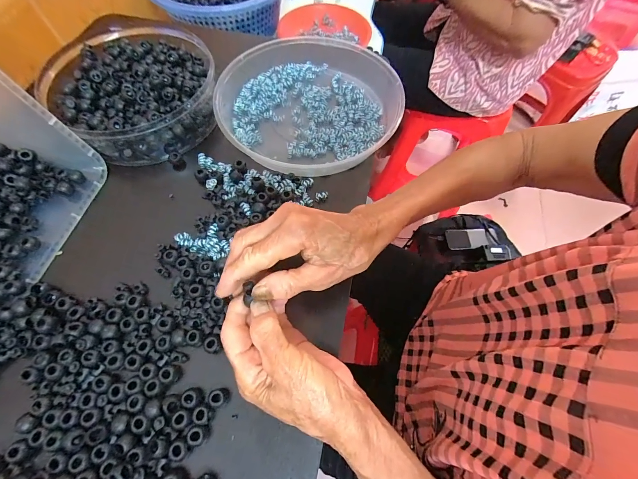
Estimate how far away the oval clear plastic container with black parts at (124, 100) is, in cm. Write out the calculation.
Opposite edges: (34, 88), (214, 88)
Physical size ~ 22.6 cm
Size in pixels = 214 - 34 = 180 px
Focal length ~ 290 px
Distance from the camera = focal length * physical size / size in pixels = 290 * 22.6 / 180 = 36.4 cm
